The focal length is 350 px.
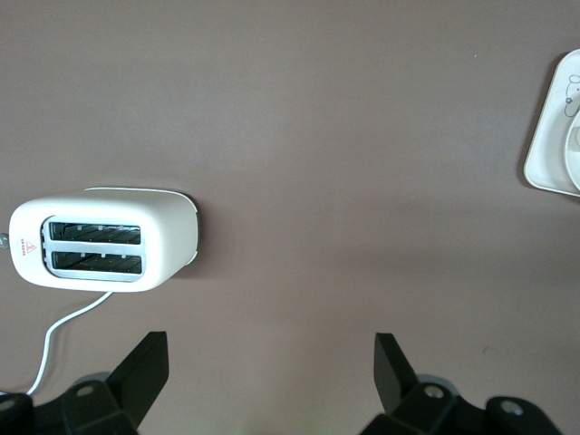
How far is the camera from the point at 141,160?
0.612 metres

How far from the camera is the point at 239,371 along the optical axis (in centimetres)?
67.3

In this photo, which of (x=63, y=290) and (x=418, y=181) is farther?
(x=63, y=290)

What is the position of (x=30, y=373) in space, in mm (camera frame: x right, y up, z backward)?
(-521, -302, -691)

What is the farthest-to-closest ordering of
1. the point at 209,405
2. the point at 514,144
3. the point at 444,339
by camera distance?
the point at 209,405 → the point at 444,339 → the point at 514,144

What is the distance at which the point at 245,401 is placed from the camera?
2.244 ft

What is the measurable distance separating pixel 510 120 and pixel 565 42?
0.138 metres

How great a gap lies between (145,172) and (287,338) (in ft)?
1.300

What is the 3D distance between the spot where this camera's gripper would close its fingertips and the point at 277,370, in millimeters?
552

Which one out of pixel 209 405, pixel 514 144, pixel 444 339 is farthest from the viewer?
pixel 209 405

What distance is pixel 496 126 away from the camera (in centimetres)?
57.8

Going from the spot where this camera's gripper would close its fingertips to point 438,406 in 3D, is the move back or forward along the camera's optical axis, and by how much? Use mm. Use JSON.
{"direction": "back", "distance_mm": 66}

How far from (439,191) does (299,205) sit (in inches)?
9.52

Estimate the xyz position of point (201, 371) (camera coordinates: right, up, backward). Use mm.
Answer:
(-176, -290, -677)

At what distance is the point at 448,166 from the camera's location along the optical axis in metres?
0.592

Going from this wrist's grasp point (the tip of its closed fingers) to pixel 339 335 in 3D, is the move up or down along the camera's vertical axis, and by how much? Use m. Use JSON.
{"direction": "down", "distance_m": 0.150}

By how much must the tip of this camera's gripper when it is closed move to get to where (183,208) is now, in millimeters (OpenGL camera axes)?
(-166, 82, -403)

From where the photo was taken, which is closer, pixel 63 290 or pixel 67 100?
pixel 67 100

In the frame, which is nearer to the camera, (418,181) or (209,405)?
(418,181)

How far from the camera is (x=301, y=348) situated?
65.9 centimetres

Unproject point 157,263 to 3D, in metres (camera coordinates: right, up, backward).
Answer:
(-0.187, -0.058, -0.482)

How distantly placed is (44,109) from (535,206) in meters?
0.862

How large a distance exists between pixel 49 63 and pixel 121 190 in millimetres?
246

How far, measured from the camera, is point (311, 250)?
627 millimetres

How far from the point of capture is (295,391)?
26.58 inches

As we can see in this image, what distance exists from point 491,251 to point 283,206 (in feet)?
1.229

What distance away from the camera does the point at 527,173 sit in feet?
1.905
